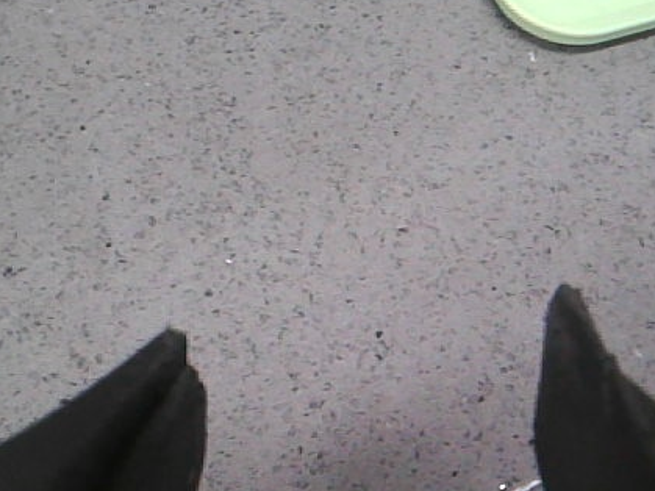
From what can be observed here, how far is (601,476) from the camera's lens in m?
0.09

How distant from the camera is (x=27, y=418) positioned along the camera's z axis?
0.25 m

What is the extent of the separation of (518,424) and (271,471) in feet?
0.26

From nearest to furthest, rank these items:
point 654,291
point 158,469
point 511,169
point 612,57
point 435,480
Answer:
point 158,469, point 435,480, point 654,291, point 511,169, point 612,57

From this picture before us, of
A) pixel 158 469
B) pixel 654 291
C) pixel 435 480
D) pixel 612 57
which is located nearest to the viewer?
pixel 158 469

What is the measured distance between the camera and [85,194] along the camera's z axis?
28.7 centimetres

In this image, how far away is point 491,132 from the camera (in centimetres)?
29.9

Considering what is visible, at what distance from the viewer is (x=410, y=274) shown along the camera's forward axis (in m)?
0.27

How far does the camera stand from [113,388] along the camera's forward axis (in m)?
0.10

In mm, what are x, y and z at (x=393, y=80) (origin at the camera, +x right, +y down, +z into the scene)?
(27, -68, 311)

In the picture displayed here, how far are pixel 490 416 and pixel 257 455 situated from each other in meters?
0.07

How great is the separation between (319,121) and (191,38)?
2.66 inches

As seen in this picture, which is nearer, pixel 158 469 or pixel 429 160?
pixel 158 469

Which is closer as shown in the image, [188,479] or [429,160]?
[188,479]

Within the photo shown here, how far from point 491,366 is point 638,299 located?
60mm

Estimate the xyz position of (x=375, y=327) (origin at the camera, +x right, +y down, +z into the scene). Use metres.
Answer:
(0.017, 0.028, 0.262)

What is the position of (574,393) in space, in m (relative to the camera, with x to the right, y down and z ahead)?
(0.034, 0.020, 0.104)

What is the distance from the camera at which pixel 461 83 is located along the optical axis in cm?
31.1

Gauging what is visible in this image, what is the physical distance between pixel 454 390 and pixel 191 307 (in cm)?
9.3

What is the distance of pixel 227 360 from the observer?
10.12 inches

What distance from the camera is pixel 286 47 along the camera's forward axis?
12.58 inches

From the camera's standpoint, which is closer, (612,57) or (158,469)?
(158,469)
